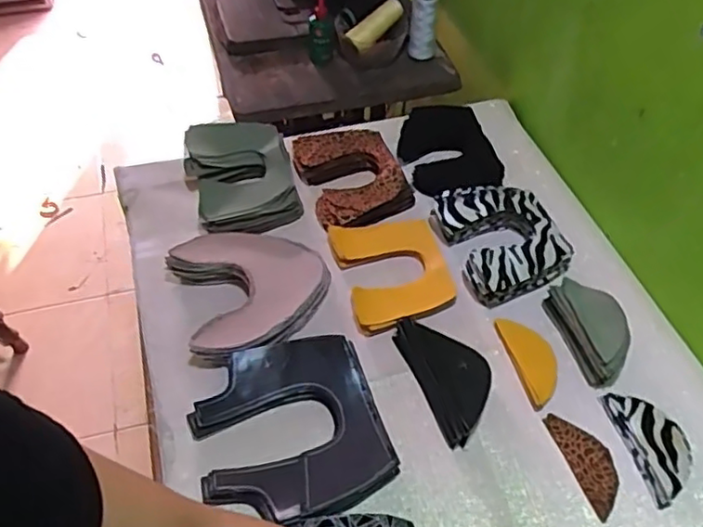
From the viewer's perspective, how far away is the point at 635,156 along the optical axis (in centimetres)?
79.9

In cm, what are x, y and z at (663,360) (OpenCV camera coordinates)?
(35.4, 11.0, 73.9)

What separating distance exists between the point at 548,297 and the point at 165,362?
0.46m

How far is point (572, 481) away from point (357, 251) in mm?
360

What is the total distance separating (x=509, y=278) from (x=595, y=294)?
94 millimetres

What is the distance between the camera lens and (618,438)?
667 millimetres

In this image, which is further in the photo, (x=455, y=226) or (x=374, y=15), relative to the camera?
(x=374, y=15)

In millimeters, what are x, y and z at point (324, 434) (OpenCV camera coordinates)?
(-29, 185, 684)

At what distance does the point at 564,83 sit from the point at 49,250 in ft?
4.86

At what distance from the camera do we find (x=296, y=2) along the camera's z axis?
1.21 metres

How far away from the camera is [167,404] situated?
665 millimetres

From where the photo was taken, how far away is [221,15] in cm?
118.8

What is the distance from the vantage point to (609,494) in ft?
2.06

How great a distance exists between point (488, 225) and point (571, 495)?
13.56 inches

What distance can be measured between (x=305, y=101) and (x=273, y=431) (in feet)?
1.92

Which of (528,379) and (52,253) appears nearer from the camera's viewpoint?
(528,379)

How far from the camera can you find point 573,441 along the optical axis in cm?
66.4

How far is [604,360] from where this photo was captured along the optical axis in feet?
2.24

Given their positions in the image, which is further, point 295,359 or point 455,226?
point 455,226

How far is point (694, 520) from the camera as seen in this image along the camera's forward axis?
0.62 m

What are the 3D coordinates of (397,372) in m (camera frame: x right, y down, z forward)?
(0.051, 0.122, 0.709)

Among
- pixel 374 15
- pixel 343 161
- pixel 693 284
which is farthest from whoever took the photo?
pixel 374 15

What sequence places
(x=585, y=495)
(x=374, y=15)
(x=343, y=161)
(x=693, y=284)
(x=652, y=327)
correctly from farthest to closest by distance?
(x=374, y=15) > (x=343, y=161) > (x=652, y=327) > (x=693, y=284) > (x=585, y=495)
